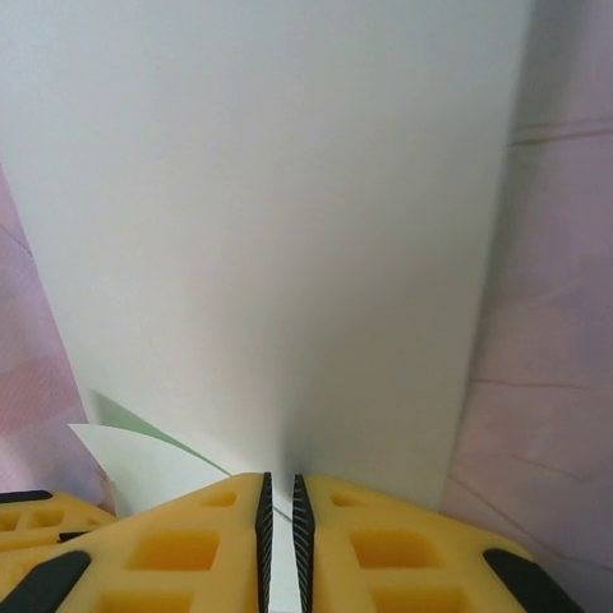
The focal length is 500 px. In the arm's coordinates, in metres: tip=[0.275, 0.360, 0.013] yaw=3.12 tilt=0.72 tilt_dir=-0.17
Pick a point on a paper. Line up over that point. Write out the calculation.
Paper: at (253, 184)
Where the gripper would land: (293, 490)
Gap right in the image ~ -0.006 m
Gap up in the image ~ 0.056 m
Image right, in the arm's axes = (cos(yaw), sin(yaw)) = (cos(3.12), sin(3.12)) = (-1.000, 0.022)
Image up, in the arm's axes = (-sin(yaw), cos(yaw)) = (-0.022, -1.000)
Move = gap right * image right + gap up * image up = -0.006 * (-1.000, 0.022) + 0.056 * (-0.022, -1.000) = (0.005, -0.056) m
Goal = tip + move = (0.275, 0.360) + (0.005, -0.056) = (0.280, 0.304) m
Distance to move = sqrt(0.005**2 + (-0.056)**2) = 0.056 m
Lined up before moving (within 0.02 m)? 0.056 >= 0.02, so no
